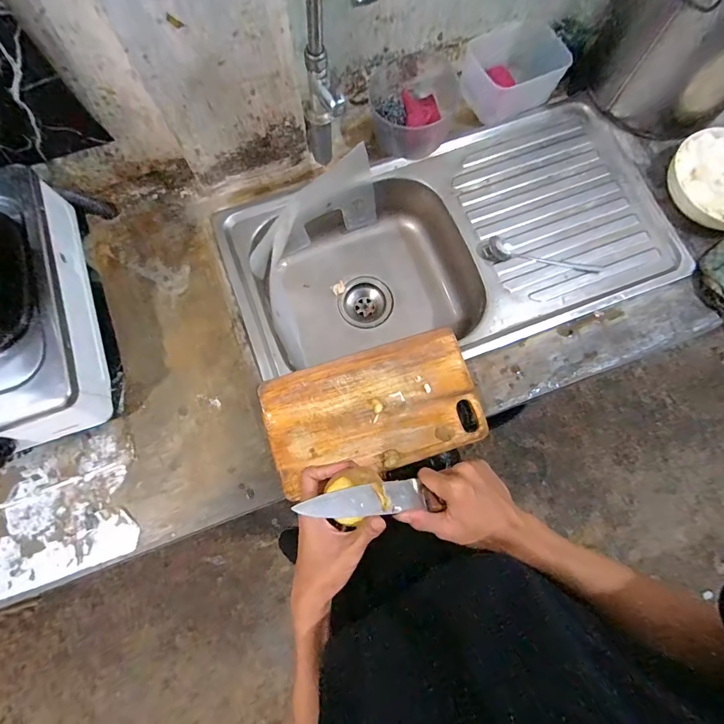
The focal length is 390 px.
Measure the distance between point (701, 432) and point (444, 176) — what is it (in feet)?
4.12

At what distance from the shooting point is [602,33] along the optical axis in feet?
2.13

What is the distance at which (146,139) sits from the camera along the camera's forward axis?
2.044ft

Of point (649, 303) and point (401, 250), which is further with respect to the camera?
point (401, 250)

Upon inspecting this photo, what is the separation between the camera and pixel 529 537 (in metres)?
0.39

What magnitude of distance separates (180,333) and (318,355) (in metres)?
0.25

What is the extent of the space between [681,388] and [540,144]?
108.3cm

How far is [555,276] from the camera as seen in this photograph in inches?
25.62

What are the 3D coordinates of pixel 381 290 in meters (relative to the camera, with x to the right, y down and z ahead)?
(0.039, -0.143, 0.780)

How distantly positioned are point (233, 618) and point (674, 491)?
1.42 m

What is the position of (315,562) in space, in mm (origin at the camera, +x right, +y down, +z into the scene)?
(-47, 199, 385)

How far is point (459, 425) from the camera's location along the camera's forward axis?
0.57 meters

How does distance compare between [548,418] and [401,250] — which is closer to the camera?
[401,250]

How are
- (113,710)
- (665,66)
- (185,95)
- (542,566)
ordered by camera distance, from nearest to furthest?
(542,566)
(185,95)
(665,66)
(113,710)

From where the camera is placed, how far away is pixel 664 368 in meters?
1.32

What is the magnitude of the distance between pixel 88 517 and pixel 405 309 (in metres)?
0.62

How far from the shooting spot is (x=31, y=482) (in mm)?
570

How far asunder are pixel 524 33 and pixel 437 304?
1.587ft

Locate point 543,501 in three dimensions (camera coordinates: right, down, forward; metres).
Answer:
(0.586, 0.450, 1.249)

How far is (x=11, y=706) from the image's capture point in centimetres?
108.4

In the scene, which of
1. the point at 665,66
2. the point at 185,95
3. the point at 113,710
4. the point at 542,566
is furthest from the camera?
the point at 113,710

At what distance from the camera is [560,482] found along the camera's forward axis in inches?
49.33

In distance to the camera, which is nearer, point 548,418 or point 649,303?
point 649,303
